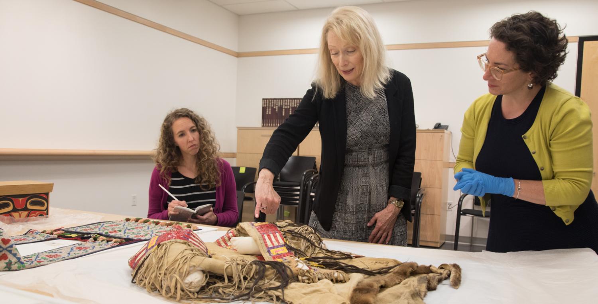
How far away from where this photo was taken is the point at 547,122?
4.34ft

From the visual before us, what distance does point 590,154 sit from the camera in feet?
4.29

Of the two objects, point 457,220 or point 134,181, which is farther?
point 134,181

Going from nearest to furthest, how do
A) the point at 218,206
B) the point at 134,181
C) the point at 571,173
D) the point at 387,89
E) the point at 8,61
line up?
the point at 571,173 < the point at 387,89 < the point at 218,206 < the point at 8,61 < the point at 134,181

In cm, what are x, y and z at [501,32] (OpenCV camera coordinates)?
(61, -36, 136)

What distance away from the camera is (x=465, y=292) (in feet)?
3.65

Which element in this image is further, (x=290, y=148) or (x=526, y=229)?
(x=290, y=148)

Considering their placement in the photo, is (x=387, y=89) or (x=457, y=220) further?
(x=457, y=220)

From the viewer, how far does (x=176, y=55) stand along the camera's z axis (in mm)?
5512

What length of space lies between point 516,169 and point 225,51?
5.56 m

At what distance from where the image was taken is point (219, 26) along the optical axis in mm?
6316

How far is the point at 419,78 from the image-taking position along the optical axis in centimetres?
569

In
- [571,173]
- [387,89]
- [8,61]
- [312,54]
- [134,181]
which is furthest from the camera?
[312,54]

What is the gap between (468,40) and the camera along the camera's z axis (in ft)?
17.8

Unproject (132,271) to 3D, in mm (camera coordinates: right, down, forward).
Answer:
(-469, 336, 1263)

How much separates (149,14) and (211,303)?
15.5 feet

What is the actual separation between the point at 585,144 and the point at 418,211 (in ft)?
9.43

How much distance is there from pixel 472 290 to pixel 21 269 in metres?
1.24

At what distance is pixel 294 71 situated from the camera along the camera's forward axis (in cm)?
638

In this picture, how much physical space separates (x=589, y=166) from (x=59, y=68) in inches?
166

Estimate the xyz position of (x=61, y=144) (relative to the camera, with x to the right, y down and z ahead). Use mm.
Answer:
(-2206, -71, 4168)

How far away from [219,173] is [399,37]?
157 inches

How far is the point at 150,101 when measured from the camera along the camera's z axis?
520 centimetres
